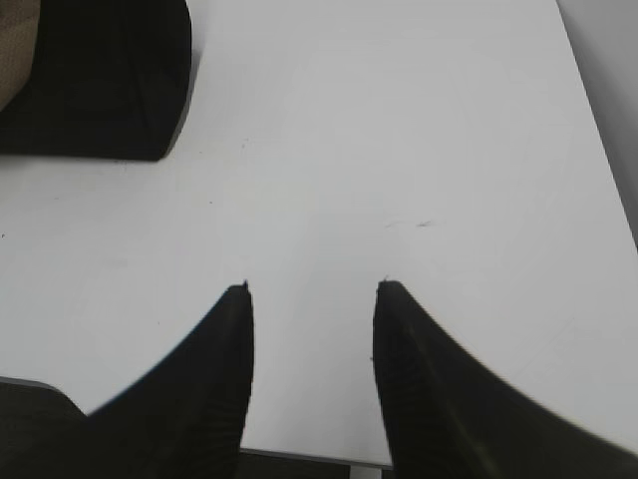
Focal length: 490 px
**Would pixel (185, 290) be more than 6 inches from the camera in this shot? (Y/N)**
Y.

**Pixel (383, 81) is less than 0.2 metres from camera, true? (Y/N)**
N.

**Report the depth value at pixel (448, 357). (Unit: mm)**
85 millimetres.

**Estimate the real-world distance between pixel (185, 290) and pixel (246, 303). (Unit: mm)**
247 millimetres.

